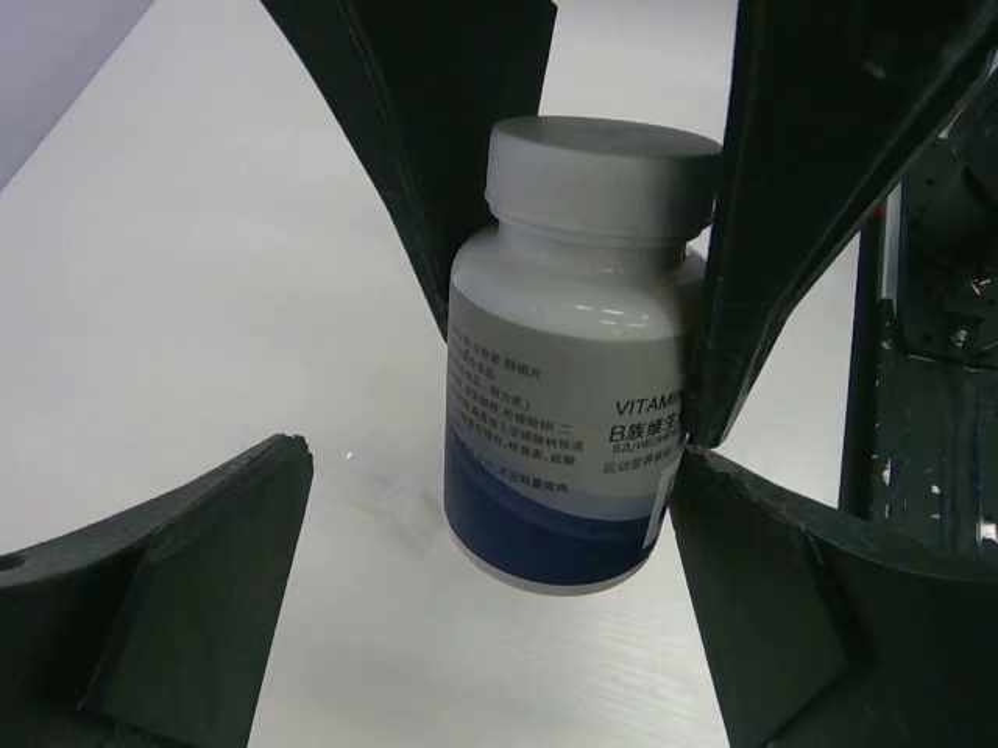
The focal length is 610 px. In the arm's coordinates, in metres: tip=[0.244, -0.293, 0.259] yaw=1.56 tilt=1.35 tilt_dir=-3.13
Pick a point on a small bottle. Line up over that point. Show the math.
Small bottle: pixel (577, 295)
Where the gripper would land: (486, 452)
Gap right in the image ≈ 0.020 m
Gap up in the image ≈ 0.003 m
Image right, in the arm's axes = (cos(yaw), sin(yaw)) = (cos(1.56), sin(1.56)) = (0.011, 1.000)
Image up, in the arm's axes = (-sin(yaw), cos(yaw)) = (-1.000, 0.011)
Move = gap right · image right + gap up · image up = 0.020 · (0.011, 1.000) + 0.003 · (-1.000, 0.011) = (-0.003, 0.020) m
Goal = tip + move = (0.244, -0.293) + (-0.003, 0.020) = (0.241, -0.273) m
Length of the move = √((-0.003)² + 0.020²) = 0.02022 m
Lined up to begin with (within 0.02 m)? 0.02022 ≥ 0.02, so no
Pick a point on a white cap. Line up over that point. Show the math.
White cap: pixel (573, 175)
Where the gripper would land: (486, 452)
Gap right in the image ≈ 0.020 m
Gap up in the image ≈ 0.015 m
Image right, in the arm's axes = (cos(yaw), sin(yaw)) = (cos(1.56), sin(1.56)) = (0.011, 1.000)
Image up, in the arm's axes = (-sin(yaw), cos(yaw)) = (-1.000, 0.011)
Move = gap right · image right + gap up · image up = 0.020 · (0.011, 1.000) + 0.015 · (-1.000, 0.011) = (-0.015, 0.020) m
Goal = tip + move = (0.244, -0.293) + (-0.015, 0.020) = (0.229, -0.273) m
Length of the move = √((-0.015)² + 0.020²) = 0.025 m
Lined up to begin with (within 0.02 m)? 0.025 ≥ 0.02, so no
